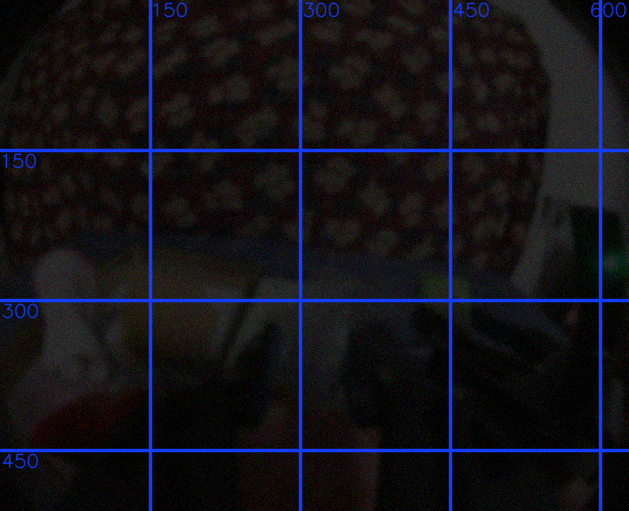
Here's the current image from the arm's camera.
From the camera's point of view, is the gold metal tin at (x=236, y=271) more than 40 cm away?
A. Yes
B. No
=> B
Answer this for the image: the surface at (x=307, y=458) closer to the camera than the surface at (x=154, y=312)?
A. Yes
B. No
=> A
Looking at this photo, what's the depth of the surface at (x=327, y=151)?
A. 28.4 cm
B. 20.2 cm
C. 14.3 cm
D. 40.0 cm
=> D
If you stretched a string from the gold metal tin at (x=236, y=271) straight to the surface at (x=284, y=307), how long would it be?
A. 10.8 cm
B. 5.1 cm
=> A
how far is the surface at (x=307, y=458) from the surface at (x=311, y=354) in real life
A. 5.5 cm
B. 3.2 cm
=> A
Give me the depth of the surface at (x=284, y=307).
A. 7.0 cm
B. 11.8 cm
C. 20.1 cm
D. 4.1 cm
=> C
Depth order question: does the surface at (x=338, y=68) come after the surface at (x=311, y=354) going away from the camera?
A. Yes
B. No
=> A
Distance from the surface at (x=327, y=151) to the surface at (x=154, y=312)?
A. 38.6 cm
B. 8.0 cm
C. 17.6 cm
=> A
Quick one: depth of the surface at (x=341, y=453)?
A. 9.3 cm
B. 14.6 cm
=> A
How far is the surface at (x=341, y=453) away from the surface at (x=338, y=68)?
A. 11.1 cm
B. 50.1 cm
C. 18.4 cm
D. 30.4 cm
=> B
